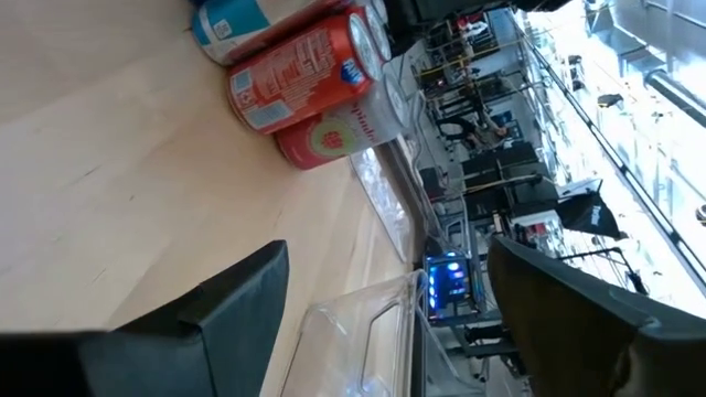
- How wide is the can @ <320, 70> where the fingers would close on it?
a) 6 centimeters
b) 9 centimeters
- a)
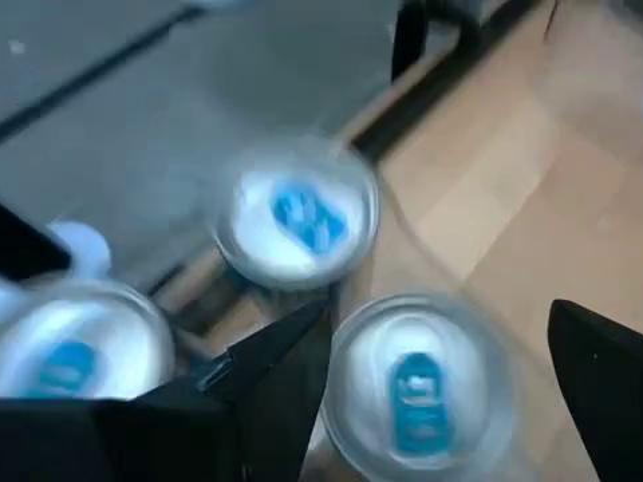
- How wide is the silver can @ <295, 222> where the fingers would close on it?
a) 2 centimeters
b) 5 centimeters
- b)
